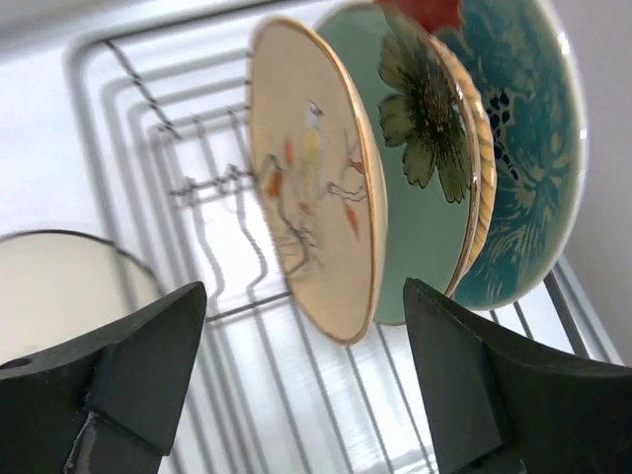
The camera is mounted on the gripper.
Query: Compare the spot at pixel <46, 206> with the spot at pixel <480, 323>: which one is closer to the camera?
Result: The spot at pixel <480, 323>
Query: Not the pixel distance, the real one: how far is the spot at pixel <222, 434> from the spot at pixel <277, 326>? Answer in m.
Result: About 0.096 meters
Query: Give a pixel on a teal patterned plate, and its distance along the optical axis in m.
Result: <523, 148>, 0.192 meters
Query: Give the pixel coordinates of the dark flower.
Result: <425, 148>
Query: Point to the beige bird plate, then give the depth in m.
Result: <311, 179>, 0.240 meters
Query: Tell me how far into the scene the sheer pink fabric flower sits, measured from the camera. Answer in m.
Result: Not visible
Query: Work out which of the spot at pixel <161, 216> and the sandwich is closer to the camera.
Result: Not in frame
